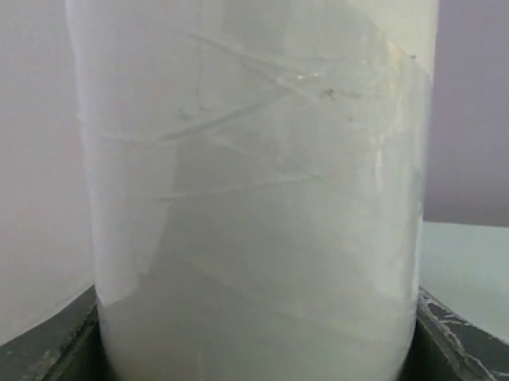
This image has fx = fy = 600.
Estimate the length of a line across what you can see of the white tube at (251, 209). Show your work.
Actual span ≈ 5.1 cm
Opposite edges: (92, 209), (420, 209)
Span in the image = 420 − 92 = 328 px
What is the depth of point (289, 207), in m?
0.081
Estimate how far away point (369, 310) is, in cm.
9.2
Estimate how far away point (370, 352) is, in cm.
9.4
